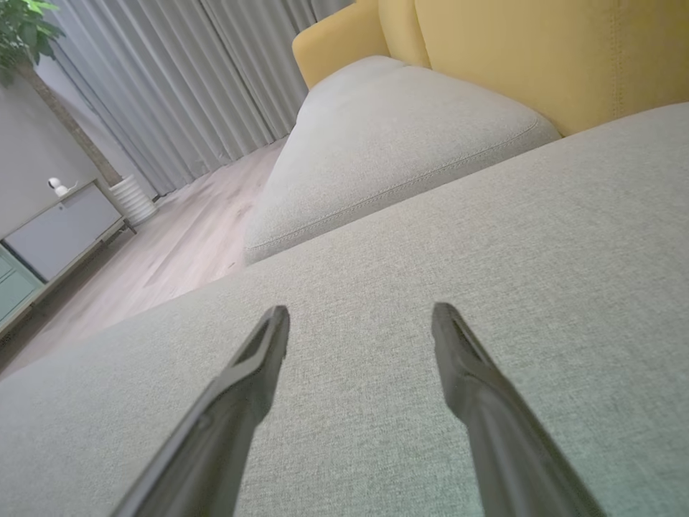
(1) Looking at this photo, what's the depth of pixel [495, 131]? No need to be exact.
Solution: About 536mm.
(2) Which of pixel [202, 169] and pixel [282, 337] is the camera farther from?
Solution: Pixel [202, 169], by depth.
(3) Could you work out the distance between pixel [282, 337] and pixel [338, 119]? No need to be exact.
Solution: It comes to 943mm.
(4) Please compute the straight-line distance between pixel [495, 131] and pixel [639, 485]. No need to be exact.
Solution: About 514mm, straight-line.
